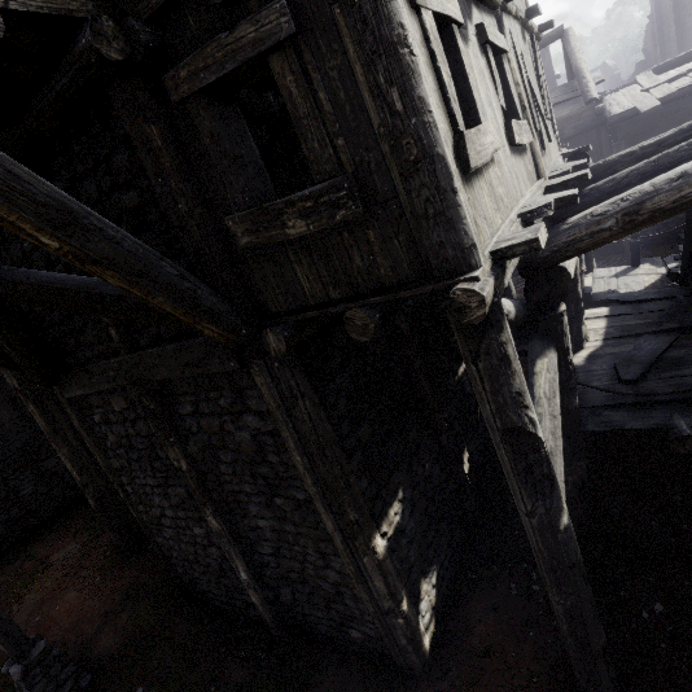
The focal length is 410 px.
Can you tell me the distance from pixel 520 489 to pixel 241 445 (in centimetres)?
325

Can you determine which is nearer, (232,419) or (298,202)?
(298,202)

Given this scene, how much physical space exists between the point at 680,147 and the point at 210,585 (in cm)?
1018

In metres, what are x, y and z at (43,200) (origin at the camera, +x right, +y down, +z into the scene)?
(-2.13, -1.03, 3.02)

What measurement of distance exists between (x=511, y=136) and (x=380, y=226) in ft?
10.1

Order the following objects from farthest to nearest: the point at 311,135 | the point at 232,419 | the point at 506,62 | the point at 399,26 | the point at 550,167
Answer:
the point at 550,167, the point at 506,62, the point at 232,419, the point at 311,135, the point at 399,26

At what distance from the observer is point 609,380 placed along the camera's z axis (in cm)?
618

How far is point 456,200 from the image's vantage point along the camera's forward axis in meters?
3.06

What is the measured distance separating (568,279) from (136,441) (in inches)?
263

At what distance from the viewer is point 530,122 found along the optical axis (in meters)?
6.47

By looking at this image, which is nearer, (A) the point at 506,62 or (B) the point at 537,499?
(B) the point at 537,499

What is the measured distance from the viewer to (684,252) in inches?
311

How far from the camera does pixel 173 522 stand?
24.0 ft

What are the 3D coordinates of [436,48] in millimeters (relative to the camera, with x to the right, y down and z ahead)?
(705, -2315, 3258)

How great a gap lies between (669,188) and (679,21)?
40.4 meters

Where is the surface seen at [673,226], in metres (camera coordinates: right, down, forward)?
(12.27, -4.48, 15.25)

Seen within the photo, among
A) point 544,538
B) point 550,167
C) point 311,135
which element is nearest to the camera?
point 311,135

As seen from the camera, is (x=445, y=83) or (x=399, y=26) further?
(x=445, y=83)

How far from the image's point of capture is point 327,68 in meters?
3.02

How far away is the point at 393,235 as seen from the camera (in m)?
3.35

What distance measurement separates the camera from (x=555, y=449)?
4163mm

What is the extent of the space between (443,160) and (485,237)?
92 cm

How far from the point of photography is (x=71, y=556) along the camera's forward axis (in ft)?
35.1
